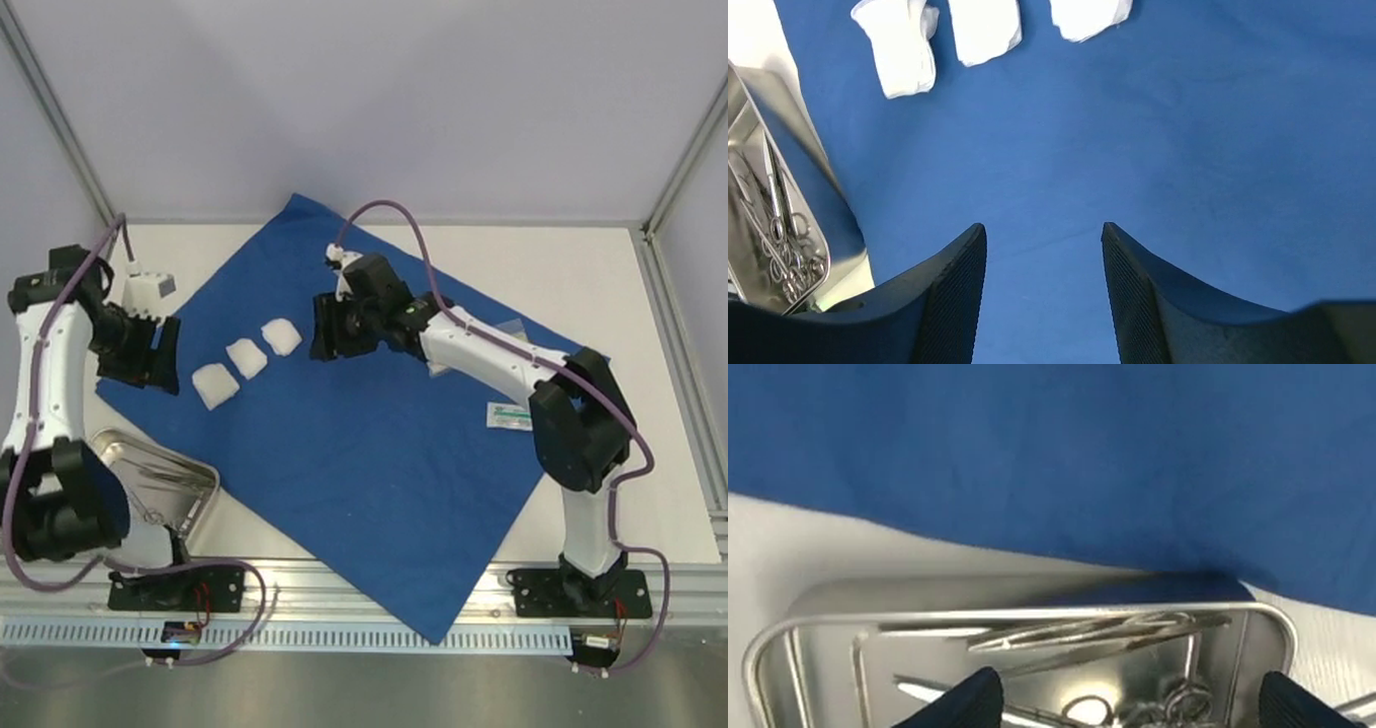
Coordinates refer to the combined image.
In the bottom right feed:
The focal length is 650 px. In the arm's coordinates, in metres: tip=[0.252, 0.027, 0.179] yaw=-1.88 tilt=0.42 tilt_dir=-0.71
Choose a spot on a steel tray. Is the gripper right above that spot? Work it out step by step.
Steel tray: pixel (770, 667)
Going straight down, the gripper lands at: (1069, 473)
Error right in the image ≈ -0.131 m
Error up in the image ≈ -0.067 m
Image right, in the arm's axes = (cos(yaw), sin(yaw)) = (cos(-1.88), sin(-1.88)) = (-0.304, -0.953)
Image up, in the arm's axes = (-sin(yaw), cos(yaw)) = (0.953, -0.304)
Move = error right * image right + error up * image up = -0.131 * (-0.304, -0.953) + (-0.067) * (0.953, -0.304) = (-0.024, 0.145) m
New position = tip + move = (0.252, 0.027) + (-0.024, 0.145) = (0.228, 0.172) m
Length of the move = sqrt((-0.024)^2 + 0.145^2) = 0.147 m
Lined up (within 0.02 m)? 0.147 >= 0.02, so no
